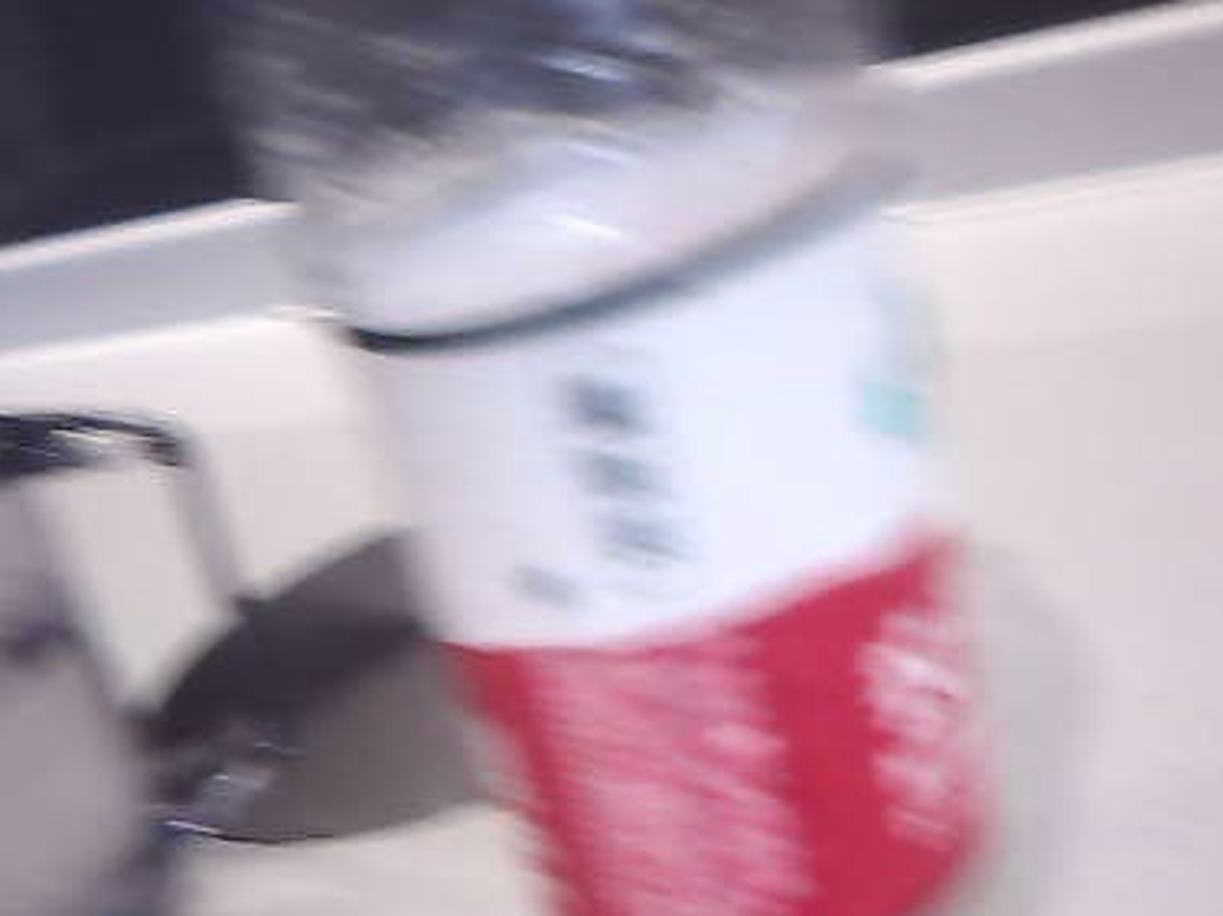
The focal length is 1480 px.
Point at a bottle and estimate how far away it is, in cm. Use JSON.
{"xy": [572, 145], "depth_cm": 13.8}
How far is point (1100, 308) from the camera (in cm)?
45.3
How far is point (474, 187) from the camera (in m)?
0.140
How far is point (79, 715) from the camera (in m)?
0.286
